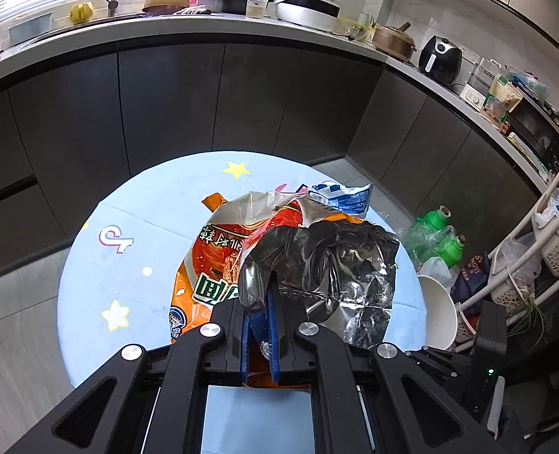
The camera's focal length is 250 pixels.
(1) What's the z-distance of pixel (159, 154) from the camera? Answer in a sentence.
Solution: The depth of pixel (159, 154) is 80.9 cm.
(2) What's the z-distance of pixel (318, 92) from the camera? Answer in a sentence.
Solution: The depth of pixel (318, 92) is 107.8 cm.
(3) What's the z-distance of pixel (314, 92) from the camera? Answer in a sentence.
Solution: The depth of pixel (314, 92) is 105.9 cm.
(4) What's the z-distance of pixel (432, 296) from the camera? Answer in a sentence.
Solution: The depth of pixel (432, 296) is 56.3 cm.
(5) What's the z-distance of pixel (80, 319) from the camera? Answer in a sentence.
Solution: The depth of pixel (80, 319) is 22.1 cm.
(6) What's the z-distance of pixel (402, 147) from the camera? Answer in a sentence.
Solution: The depth of pixel (402, 147) is 134.5 cm.
